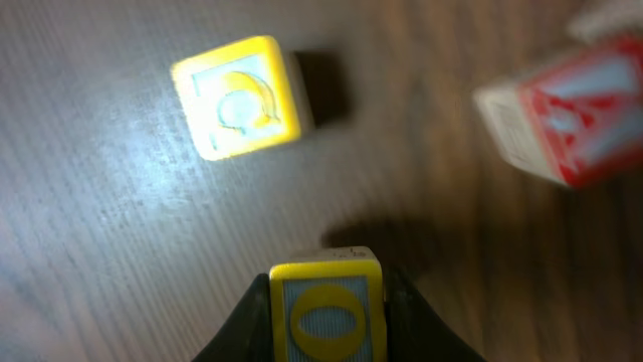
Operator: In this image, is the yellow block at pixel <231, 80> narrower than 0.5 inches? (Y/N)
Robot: N
